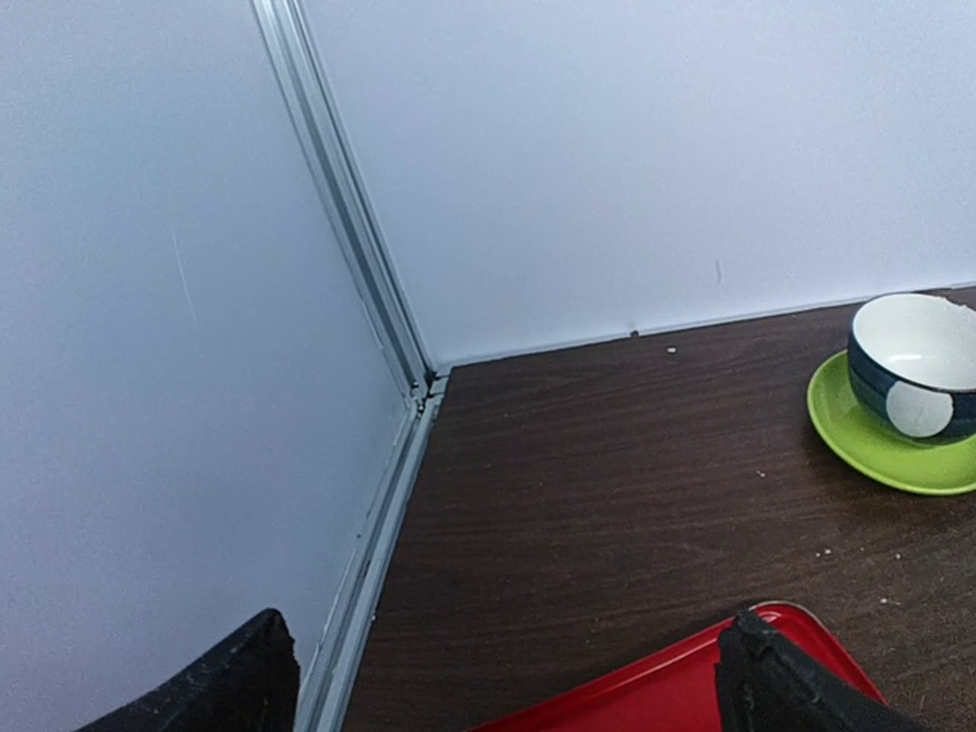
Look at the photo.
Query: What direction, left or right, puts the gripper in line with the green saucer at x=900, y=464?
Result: Right
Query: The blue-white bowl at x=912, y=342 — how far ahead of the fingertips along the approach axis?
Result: 0.200 m
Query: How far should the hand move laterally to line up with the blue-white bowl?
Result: Right 0.279 m
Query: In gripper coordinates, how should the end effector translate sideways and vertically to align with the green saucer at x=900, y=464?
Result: Right 0.236 m and down 0.057 m
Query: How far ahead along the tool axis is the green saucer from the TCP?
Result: 0.138 m
